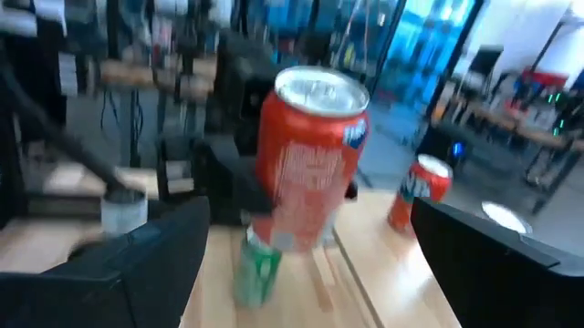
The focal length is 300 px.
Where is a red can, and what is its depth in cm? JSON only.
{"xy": [313, 122], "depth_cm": 15.4}
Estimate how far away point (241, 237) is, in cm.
61.2
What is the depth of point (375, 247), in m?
0.449
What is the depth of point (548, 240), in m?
2.637
